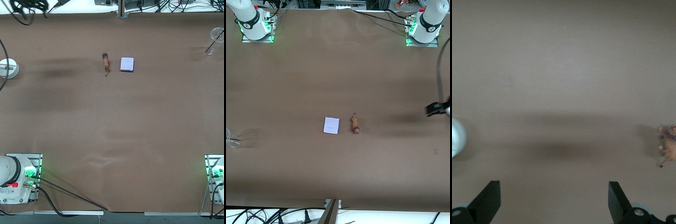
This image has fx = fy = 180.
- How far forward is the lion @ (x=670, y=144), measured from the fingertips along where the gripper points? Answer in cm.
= 27.9
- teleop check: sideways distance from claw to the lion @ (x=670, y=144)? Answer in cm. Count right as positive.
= 26.2
